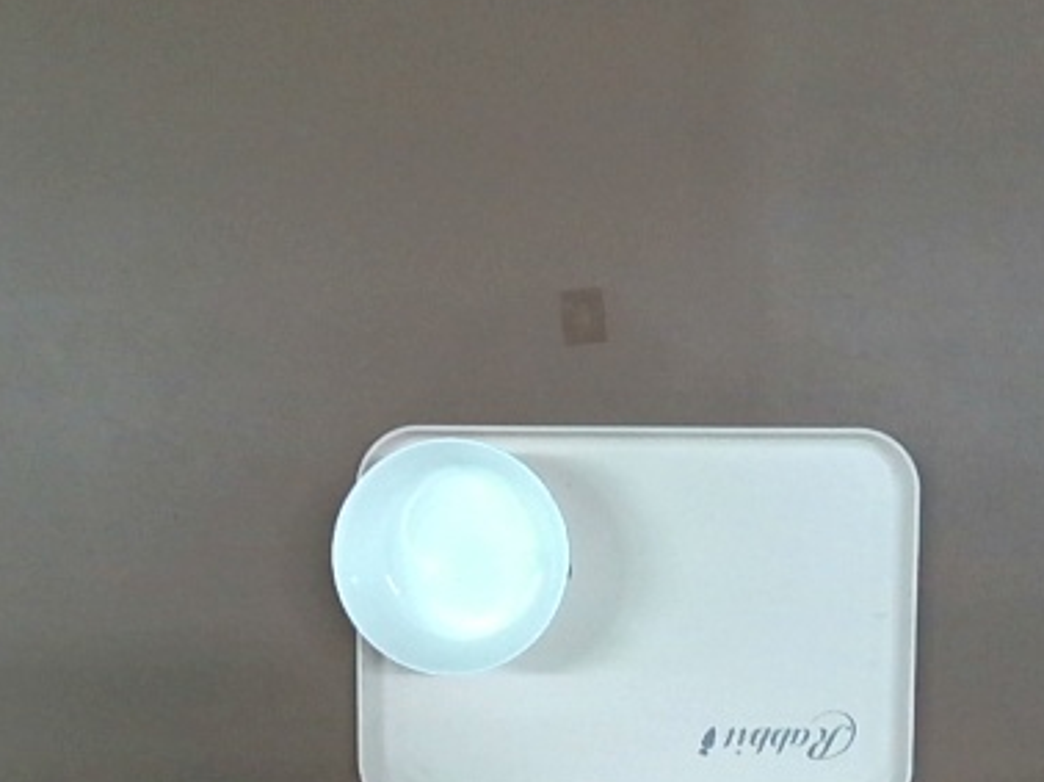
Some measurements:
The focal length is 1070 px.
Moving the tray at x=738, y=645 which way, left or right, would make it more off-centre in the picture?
Right
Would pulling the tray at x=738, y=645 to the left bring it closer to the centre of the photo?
Yes
